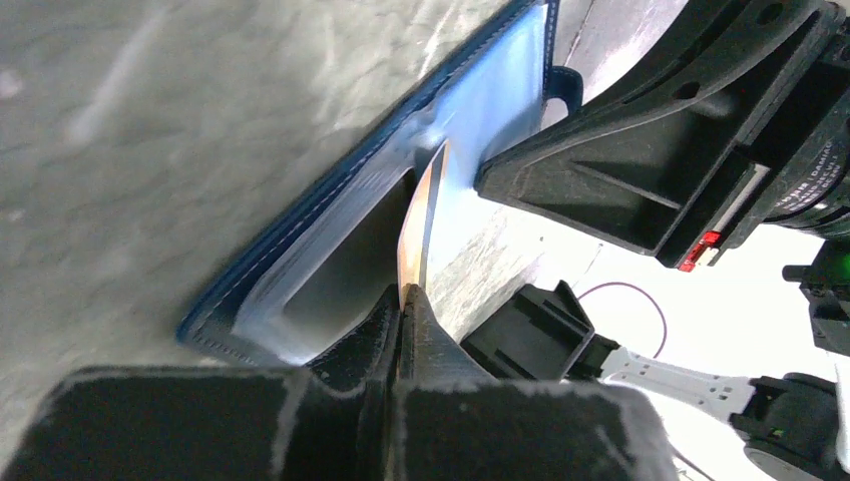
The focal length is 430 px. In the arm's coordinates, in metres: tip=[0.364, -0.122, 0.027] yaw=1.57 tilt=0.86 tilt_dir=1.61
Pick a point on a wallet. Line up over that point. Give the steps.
Wallet: at (291, 298)
Going straight down, the gripper lands at: (378, 273)
Gap right in the image ≈ -0.035 m
Gap up in the image ≈ 0.027 m, after correcting for the viewing angle (in raw pixels, the point is below the landing spot)
Image right, in the arm's axes = (cos(yaw), sin(yaw)) = (cos(1.57), sin(1.57)) = (0.001, 1.000)
Image up, in the arm's axes = (-sin(yaw), cos(yaw)) = (-1.000, 0.001)
Move = gap right × image right + gap up × image up = -0.035 × (0.001, 1.000) + 0.027 × (-1.000, 0.001) = (-0.027, -0.035) m
Target = tip + move = (0.364, -0.122) + (-0.027, -0.035) = (0.337, -0.157) m
Distance to move = √((-0.027)² + (-0.035)²) = 0.044 m
Already lined up (within 0.02 m)? 0.044 ≥ 0.02, so no
